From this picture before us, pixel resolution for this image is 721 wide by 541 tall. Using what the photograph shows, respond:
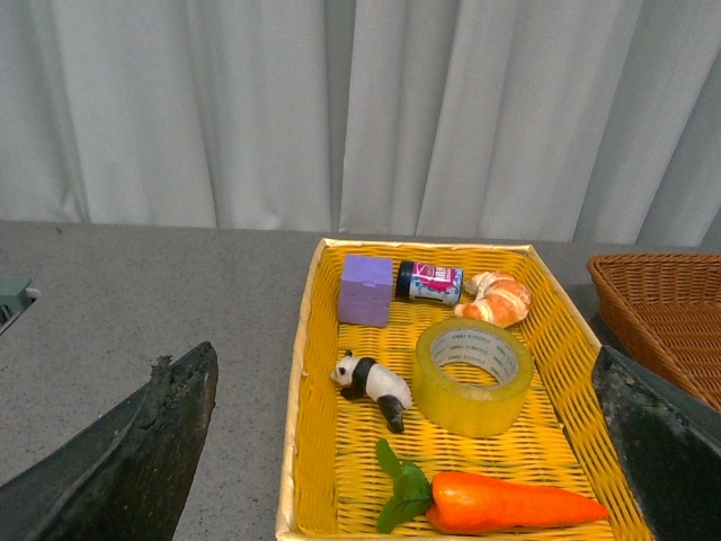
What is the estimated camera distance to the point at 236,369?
1.549 feet

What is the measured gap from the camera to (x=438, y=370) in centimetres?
40.9

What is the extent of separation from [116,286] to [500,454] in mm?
500

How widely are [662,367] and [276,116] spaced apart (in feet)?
1.821

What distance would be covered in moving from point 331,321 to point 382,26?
368 millimetres

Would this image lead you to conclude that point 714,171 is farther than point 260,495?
Yes

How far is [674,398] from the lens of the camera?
7.9 centimetres

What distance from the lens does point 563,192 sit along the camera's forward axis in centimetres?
70.5

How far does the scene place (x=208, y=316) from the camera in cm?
54.2

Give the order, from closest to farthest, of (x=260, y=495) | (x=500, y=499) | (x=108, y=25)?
(x=500, y=499) < (x=260, y=495) < (x=108, y=25)

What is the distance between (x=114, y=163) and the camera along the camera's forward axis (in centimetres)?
66.6

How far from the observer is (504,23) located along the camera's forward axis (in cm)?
56.1

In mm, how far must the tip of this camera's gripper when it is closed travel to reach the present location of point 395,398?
309

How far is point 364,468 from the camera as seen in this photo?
0.372 metres

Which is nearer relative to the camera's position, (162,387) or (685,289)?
(162,387)

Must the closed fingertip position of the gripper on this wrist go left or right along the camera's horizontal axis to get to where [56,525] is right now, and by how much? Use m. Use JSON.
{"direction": "left", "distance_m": 0.048}

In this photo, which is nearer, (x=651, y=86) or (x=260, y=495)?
(x=260, y=495)

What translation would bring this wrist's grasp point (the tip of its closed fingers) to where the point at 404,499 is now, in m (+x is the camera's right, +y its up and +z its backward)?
(0.022, -0.140, -0.217)

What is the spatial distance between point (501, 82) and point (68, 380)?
0.626 meters

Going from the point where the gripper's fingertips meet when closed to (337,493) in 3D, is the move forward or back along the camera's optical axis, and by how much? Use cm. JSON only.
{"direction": "forward", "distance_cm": 24.7}

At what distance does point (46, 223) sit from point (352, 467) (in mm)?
644

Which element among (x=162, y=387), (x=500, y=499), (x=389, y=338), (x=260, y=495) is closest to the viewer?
(x=162, y=387)

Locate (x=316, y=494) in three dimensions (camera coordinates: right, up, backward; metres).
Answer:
(-0.031, -0.153, -0.316)

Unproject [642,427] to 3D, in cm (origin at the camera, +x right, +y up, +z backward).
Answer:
(5.3, -2.8, -8.3)

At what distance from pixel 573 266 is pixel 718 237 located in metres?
0.291

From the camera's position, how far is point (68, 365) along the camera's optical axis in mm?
465

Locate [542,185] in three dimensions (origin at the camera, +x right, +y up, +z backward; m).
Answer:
(0.284, 0.143, -0.696)
